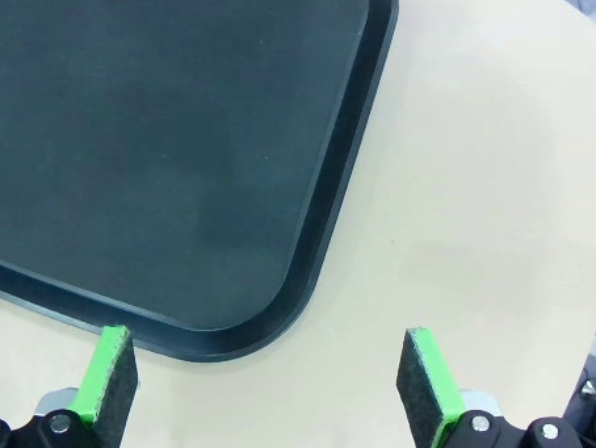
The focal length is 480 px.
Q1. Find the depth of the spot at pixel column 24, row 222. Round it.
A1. Maybe 0.23 metres.

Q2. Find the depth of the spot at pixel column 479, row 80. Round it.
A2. Maybe 0.28 metres.

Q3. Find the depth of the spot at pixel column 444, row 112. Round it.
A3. Maybe 0.27 metres.

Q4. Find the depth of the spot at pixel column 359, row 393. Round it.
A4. Maybe 0.27 metres.

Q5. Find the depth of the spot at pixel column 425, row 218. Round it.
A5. Maybe 0.28 metres.

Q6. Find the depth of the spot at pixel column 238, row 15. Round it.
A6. Maybe 0.24 metres.

